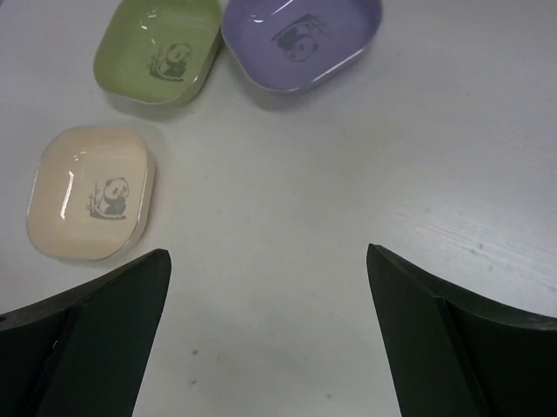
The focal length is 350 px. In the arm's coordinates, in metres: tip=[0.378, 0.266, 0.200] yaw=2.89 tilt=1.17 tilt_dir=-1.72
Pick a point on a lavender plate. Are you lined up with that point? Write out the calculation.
Lavender plate: at (289, 43)
Spot straight below the gripper: (322, 284)
Error right in the picture ≈ -0.022 m
Error up in the picture ≈ 0.250 m
Picture right, in the arm's axes = (cos(yaw), sin(yaw)) = (cos(2.89), sin(2.89)) = (-0.969, 0.249)
Picture up, in the arm's axes = (-sin(yaw), cos(yaw)) = (-0.249, -0.969)
Move = error right * picture right + error up * picture up = -0.022 * (-0.969, 0.249) + 0.250 * (-0.249, -0.969) = (-0.041, -0.248) m
New position = tip + move = (0.378, 0.266) + (-0.041, -0.248) = (0.337, 0.018) m
Length of the move = sqrt((-0.041)^2 + (-0.248)^2) = 0.251 m
Lined up (within 0.02 m)? 0.251 >= 0.02, so no
